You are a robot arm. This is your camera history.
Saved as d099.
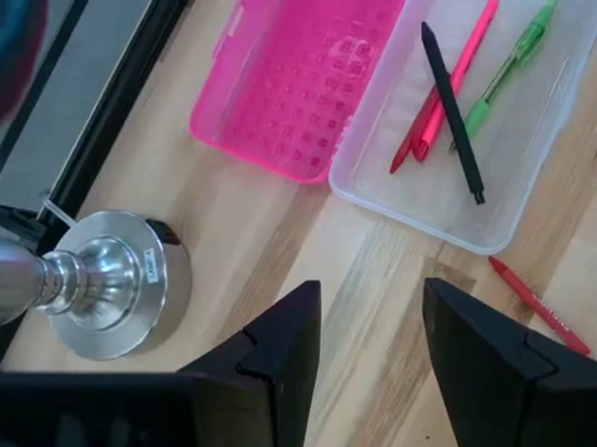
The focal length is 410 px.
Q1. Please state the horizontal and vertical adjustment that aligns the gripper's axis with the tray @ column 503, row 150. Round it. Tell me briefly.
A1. Correction is 0.11 m to the right and 0.01 m up.

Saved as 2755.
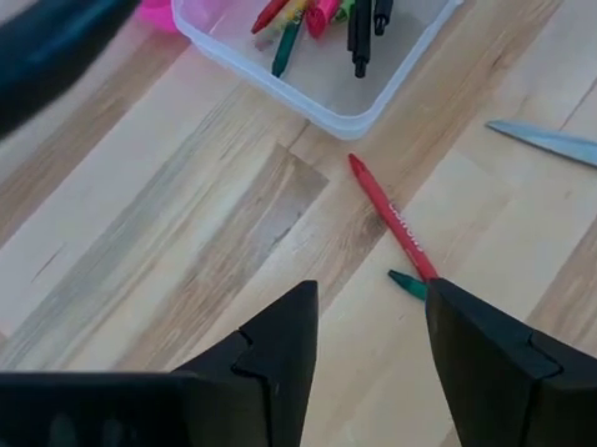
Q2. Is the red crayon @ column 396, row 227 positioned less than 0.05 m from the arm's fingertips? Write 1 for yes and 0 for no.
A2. 0

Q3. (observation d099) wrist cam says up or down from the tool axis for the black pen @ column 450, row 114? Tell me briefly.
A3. Up, in its own frame.

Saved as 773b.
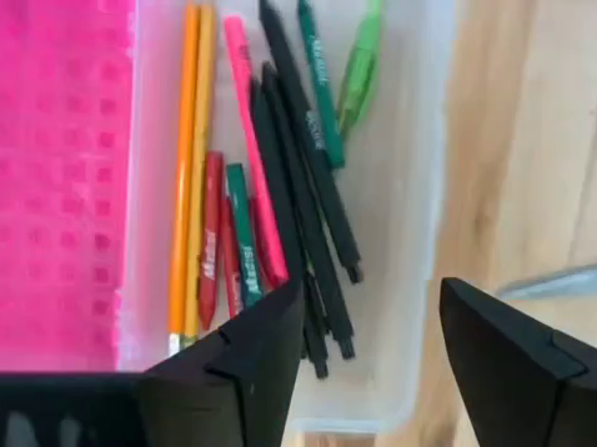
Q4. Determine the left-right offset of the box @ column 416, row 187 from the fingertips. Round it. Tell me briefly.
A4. My estimate is 0.03 m to the right.

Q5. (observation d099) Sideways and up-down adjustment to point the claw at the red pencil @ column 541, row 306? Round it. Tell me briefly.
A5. Shift 0.13 m to the right and 0.09 m down.

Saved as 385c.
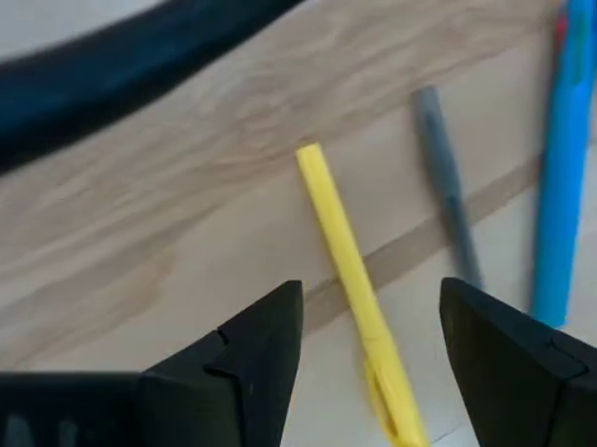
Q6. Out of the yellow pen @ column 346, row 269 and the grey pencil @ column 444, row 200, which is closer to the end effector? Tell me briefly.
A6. Should be the yellow pen.

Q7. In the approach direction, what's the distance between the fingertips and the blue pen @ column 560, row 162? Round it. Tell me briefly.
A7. About 0.06 m along the axis.

